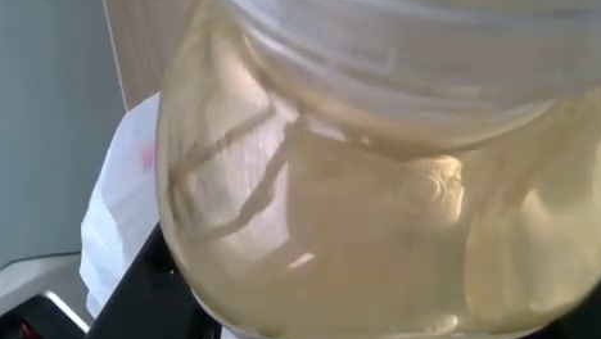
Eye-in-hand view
Estimate the real-world distance between the surface at (41,9) and the surface at (94,134).
[1] 46cm
[2] 15cm
[3] 27cm
[4] 79cm
1
Work out how far the surface at (53,113) is from the camera's viewpoint.
[1] 213cm
[2] 107cm
2
Is the separation between the surface at (16,48) and the camera under 300cm?
[1] Yes
[2] No
1
